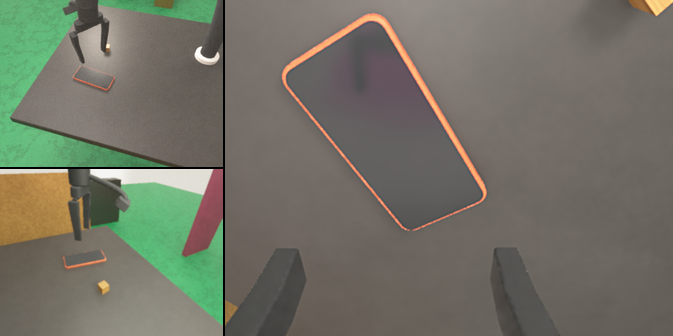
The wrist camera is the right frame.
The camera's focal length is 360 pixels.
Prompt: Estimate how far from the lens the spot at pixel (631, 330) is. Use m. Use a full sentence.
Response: Measured from the camera, the spot at pixel (631, 330) is 0.377 metres away.

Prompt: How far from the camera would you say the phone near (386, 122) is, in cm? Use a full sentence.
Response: Looking through the camera, the phone near (386, 122) is about 21.8 centimetres away.

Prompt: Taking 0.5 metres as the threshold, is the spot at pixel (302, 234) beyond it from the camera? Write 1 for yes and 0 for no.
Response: 0

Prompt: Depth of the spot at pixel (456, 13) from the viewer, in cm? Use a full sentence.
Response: From the viewpoint of this photo, the spot at pixel (456, 13) is 19.4 centimetres away.

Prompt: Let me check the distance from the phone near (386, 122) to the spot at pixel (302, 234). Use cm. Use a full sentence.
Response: A straight line from the phone near (386, 122) to the spot at pixel (302, 234) would be 12.5 centimetres long.

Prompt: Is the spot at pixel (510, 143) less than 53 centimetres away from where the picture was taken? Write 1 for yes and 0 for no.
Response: 1

